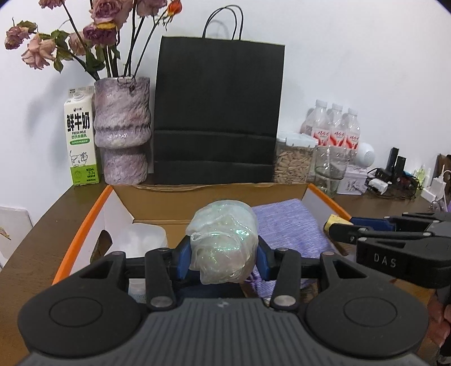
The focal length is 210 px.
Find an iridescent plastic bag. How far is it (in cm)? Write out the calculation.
Location: (221, 230)
Edges: (191, 243), (257, 239)
Span in pixels = sqrt((257 - 191)**2 + (243 - 239)**2) = 66 px
Physical span ~ 4.2 cm
Depth = focal length * physical span / span in pixels = 210 * 4.2 / 66 = 13.4 cm
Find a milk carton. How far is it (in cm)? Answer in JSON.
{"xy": [79, 116], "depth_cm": 36.8}
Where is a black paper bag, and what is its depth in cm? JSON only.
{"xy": [218, 90], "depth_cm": 38.3}
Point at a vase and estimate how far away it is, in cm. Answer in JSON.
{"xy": [123, 112], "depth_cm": 36.0}
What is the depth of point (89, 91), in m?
0.373
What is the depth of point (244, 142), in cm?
42.8
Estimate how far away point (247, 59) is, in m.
0.359
